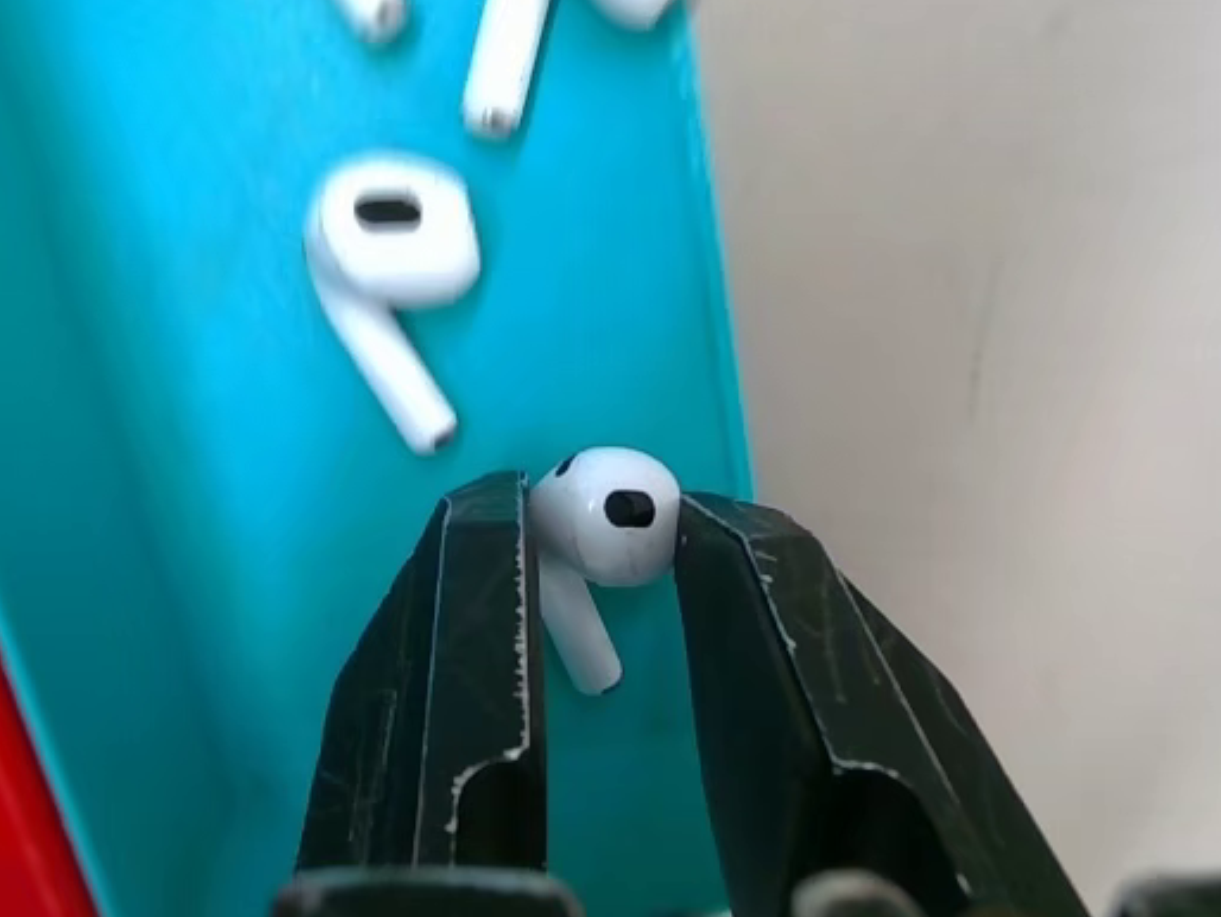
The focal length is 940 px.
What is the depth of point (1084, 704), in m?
0.134
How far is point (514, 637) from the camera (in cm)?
6.8
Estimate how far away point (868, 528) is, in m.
0.125
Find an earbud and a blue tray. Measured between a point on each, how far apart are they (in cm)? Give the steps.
Earbud: at (393, 241), depth ≈ 10.2 cm
Blue tray: at (77, 103), depth ≈ 10.4 cm
Gap across the image ≈ 3.9 cm
Depth gap = 10.4 − 10.2 = 0.2 cm
Straight-line distance = √(gap across the image² + depth gap²) = √(3.9² + 0.2²) = 3.9 cm
